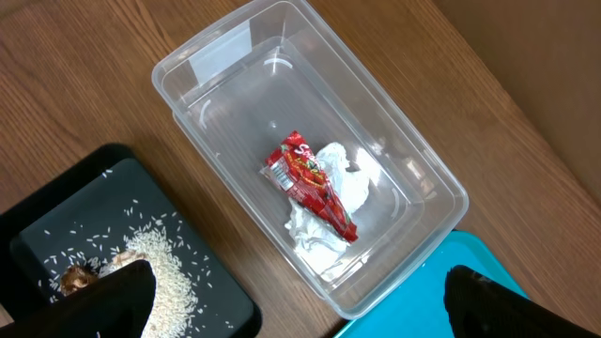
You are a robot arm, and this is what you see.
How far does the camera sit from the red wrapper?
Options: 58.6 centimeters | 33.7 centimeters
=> 33.7 centimeters
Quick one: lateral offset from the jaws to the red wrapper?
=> 0.7 centimeters left
